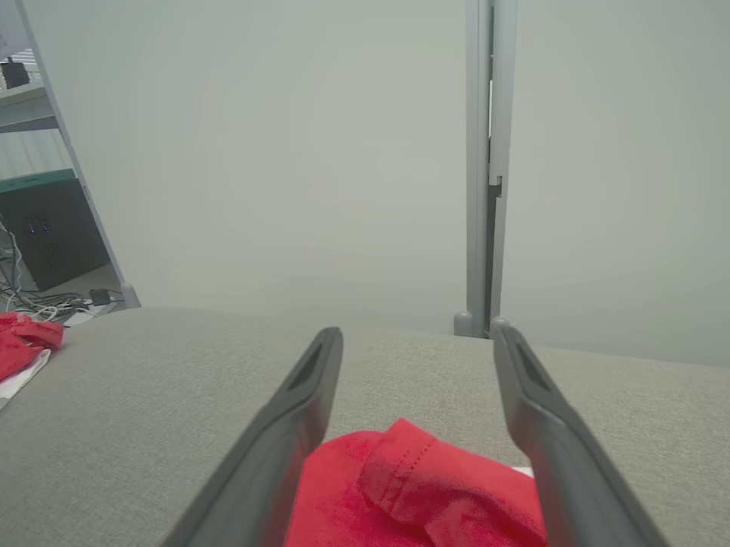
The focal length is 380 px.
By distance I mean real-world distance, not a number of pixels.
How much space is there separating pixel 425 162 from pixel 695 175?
418 millimetres

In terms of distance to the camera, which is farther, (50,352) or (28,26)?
(28,26)

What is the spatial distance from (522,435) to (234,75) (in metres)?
0.86

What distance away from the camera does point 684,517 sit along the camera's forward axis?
185mm

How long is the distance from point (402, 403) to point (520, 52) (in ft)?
1.78

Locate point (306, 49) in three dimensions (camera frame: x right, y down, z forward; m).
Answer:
(-0.099, -0.392, 0.701)

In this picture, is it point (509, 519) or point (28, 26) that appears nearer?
point (509, 519)

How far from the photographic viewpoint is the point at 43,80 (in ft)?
3.19

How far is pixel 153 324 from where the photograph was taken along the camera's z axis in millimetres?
564

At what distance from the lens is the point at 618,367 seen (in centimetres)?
33.8

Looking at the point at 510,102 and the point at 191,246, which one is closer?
the point at 510,102

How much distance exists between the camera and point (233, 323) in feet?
1.76

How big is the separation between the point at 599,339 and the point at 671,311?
0.410 feet

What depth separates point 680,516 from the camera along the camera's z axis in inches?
7.34

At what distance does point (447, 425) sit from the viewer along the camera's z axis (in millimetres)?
281

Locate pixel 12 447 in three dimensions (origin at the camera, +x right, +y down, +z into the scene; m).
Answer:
(-0.297, 0.147, 0.329)

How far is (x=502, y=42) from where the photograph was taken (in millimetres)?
566
